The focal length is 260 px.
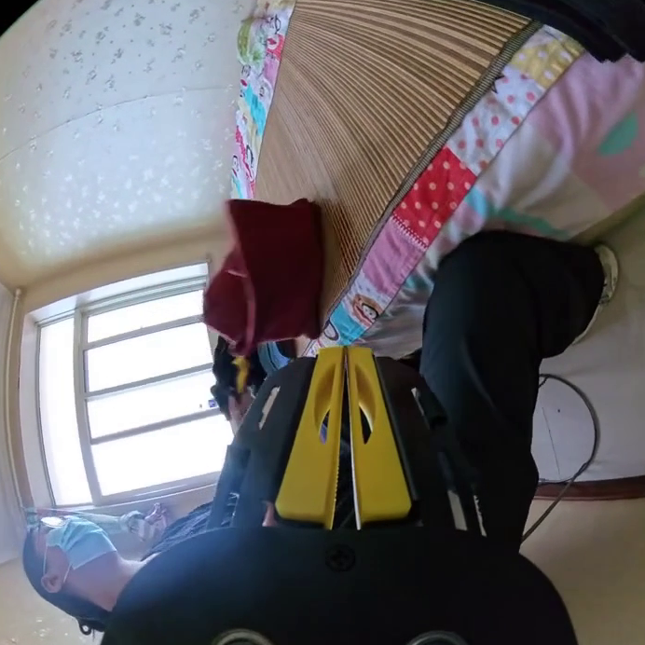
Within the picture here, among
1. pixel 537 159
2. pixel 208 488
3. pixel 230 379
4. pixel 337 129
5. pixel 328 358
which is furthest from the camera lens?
pixel 208 488

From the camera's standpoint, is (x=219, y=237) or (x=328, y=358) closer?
(x=328, y=358)

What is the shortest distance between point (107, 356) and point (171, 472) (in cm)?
108.9

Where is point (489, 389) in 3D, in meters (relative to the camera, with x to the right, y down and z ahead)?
(0.176, 0.066, 0.235)

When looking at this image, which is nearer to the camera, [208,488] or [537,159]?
[537,159]

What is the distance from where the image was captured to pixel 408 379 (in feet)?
0.309

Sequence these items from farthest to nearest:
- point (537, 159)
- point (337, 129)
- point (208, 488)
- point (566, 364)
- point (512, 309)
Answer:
point (208, 488) > point (566, 364) > point (337, 129) > point (512, 309) > point (537, 159)

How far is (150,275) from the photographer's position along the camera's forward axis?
184.6cm

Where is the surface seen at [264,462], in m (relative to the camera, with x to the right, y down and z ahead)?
(-0.017, 0.039, 0.066)

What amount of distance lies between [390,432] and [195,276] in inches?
89.21

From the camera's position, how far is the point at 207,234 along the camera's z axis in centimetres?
198.8

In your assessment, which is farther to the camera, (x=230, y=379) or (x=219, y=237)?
(x=219, y=237)

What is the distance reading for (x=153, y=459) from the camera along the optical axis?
1601 mm

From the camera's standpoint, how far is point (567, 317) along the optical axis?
24.2 cm

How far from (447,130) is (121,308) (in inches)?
98.01

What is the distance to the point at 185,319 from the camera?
1.990 meters

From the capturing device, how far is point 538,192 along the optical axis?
0.200 m

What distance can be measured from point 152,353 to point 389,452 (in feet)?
7.554

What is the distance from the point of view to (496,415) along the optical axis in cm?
22.3

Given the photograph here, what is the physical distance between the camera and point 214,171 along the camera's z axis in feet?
5.095

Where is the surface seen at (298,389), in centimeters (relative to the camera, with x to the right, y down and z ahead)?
(-0.9, 2.4, 9.3)

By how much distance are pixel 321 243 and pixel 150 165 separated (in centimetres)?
160.1

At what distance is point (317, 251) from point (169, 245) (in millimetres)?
1910
